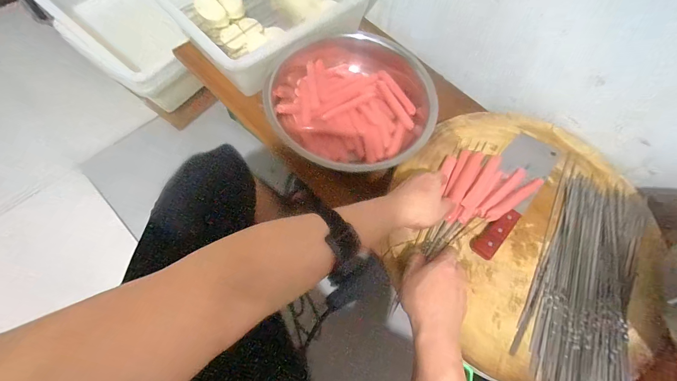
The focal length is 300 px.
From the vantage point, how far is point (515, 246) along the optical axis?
47.6cm

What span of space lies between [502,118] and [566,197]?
181mm

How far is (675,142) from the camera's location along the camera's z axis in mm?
469

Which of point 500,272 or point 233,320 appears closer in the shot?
point 233,320

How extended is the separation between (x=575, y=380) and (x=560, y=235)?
8.08 inches

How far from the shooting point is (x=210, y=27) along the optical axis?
2.049 ft

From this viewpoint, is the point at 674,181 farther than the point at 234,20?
No

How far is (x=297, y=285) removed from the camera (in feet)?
1.018

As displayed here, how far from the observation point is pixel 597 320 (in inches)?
16.81

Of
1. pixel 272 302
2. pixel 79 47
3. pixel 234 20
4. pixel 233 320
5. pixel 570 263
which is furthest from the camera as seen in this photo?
pixel 79 47

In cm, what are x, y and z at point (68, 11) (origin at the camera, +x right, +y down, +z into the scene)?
(-61.9, -40.9, 68.2)

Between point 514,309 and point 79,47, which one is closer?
point 514,309

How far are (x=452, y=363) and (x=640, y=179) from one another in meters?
0.493

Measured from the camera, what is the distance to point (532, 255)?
472 millimetres

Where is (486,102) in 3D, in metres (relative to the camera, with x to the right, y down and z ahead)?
(0.314, -0.188, 0.632)

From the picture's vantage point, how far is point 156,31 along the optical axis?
77.1 centimetres

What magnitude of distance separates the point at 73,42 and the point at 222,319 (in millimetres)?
856

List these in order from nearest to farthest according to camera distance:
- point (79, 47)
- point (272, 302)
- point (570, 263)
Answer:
1. point (272, 302)
2. point (570, 263)
3. point (79, 47)

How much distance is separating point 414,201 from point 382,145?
245 millimetres

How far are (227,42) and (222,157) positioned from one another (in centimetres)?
34.1

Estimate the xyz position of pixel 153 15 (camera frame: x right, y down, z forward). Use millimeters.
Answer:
(-468, -444, 755)

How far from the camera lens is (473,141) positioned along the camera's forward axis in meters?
0.546

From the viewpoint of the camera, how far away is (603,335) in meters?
0.420
